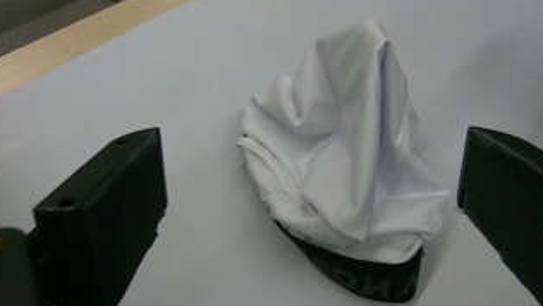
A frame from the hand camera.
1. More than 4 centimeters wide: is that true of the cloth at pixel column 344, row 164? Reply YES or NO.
YES
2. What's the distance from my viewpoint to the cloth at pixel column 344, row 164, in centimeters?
22.6 centimeters
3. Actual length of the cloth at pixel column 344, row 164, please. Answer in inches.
6.5 inches
